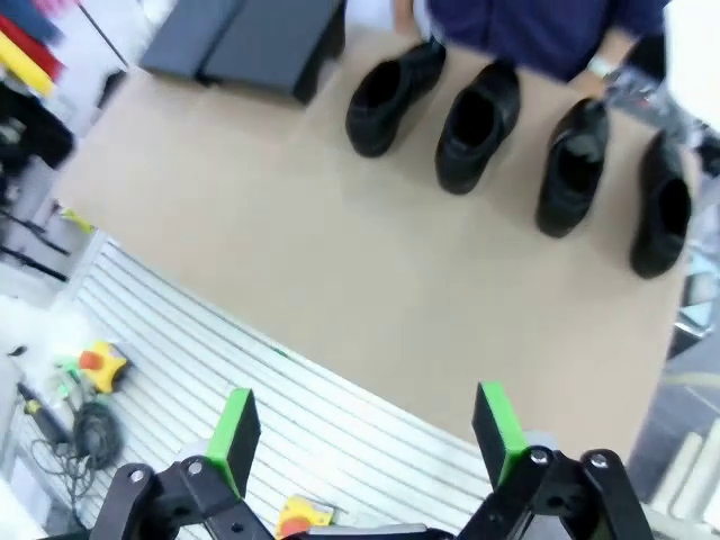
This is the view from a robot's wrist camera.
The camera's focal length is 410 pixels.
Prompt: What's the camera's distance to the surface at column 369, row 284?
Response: 55.5 cm

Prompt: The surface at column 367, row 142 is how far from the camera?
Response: 57.3 cm

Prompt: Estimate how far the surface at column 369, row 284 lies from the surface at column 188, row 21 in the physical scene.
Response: 66.4 cm

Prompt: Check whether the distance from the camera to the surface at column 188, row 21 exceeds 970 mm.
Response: no

